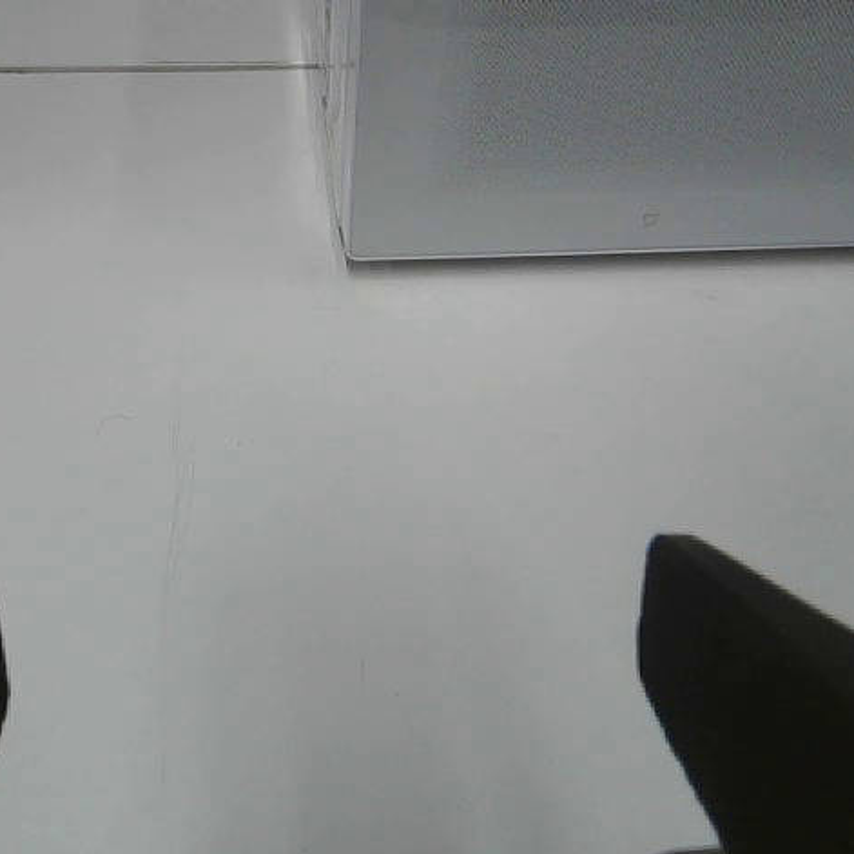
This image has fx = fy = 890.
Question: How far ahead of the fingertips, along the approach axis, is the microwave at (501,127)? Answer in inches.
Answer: Approx. 14.8 in.

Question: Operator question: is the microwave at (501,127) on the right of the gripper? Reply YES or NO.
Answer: YES

